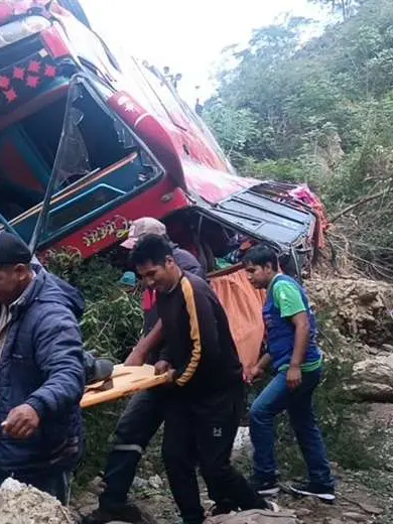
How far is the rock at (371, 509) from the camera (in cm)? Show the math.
Edge pixels: (356, 504), (382, 512)
True size: about 14.0 cm
Size in pixels = sqrt((382 - 356)^2 + (512 - 504)^2) = 27 px
Focal length: about 790 px
Distance = focal length * true size / size in pixels = 790 * 14.0 / 27 = 409.6 cm
